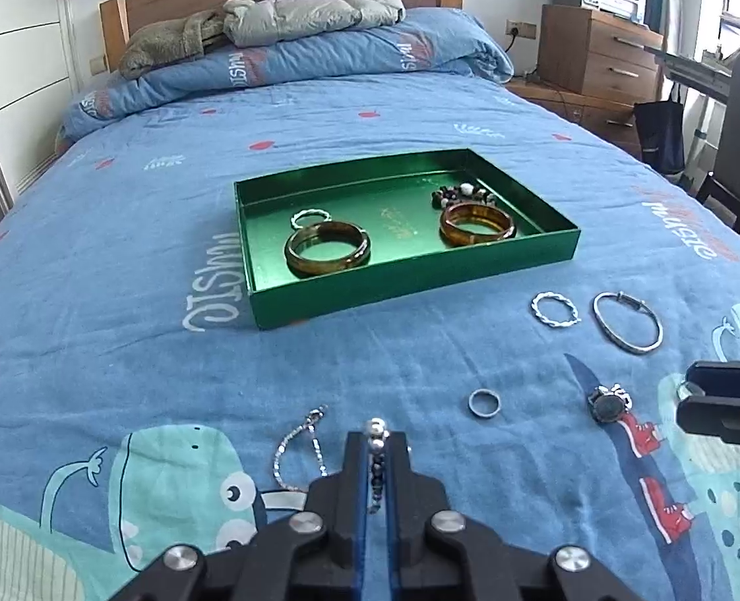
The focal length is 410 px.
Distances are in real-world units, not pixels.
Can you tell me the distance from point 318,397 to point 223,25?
4.301 feet

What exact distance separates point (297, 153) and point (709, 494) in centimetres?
63.9

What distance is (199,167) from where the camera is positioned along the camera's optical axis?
0.58 m

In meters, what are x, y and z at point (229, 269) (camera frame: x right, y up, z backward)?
(-0.129, 0.030, -0.357)

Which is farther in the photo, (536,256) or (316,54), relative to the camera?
(316,54)

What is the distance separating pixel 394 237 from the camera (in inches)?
15.12

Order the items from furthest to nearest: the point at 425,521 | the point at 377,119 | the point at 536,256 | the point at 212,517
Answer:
the point at 377,119 → the point at 536,256 → the point at 212,517 → the point at 425,521

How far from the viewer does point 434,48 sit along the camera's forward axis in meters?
1.18

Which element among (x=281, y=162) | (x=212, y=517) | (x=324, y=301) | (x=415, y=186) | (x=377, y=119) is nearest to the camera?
(x=212, y=517)

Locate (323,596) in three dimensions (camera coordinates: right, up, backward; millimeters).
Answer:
(-9, -57, -63)

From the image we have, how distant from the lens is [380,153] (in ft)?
1.91

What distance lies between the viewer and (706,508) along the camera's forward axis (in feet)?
0.56

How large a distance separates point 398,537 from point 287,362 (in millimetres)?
212

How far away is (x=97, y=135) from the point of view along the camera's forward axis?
955 millimetres

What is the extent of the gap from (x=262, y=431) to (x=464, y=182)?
38.7 cm

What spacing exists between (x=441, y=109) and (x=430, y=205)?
1.715ft

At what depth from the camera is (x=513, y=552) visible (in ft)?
0.22

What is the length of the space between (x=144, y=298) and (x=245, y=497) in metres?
0.22

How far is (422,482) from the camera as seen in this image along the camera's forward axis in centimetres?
9.2

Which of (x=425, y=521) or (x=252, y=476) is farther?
(x=252, y=476)

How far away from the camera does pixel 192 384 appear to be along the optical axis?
26.1 centimetres

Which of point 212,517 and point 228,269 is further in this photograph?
point 228,269

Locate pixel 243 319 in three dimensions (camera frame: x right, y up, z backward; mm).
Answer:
(-99, -14, -305)
